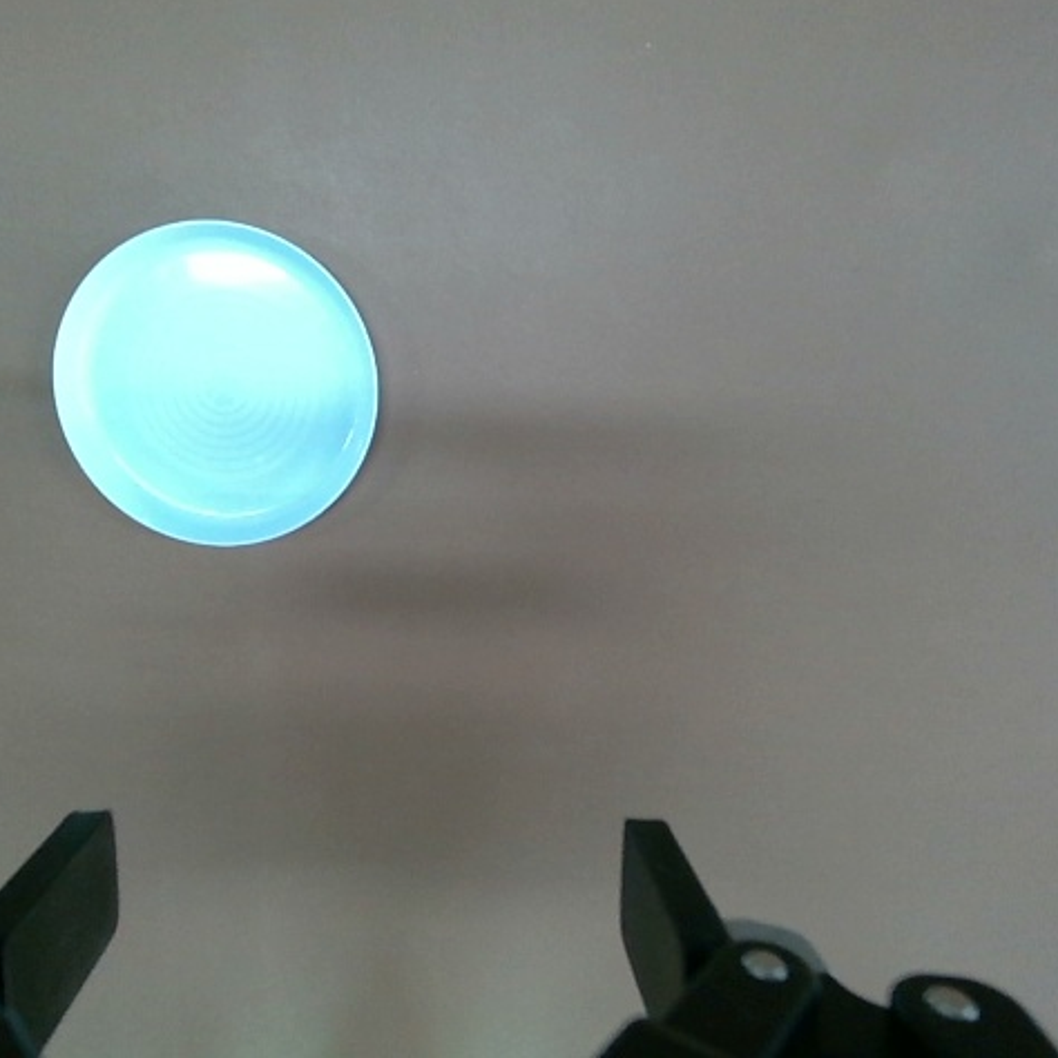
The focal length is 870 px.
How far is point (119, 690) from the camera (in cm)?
56.0
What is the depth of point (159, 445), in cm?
51.7
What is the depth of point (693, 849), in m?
0.598
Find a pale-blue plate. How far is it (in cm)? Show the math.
Location: (213, 364)
Edge pixels: (54, 383), (376, 383)
Apparent size = 376 - 54 = 322 px
Actual size ≈ 18.5 cm
Distance = focal length * actual size / apparent size = 870 * 18.5 / 322 = 50.0 cm
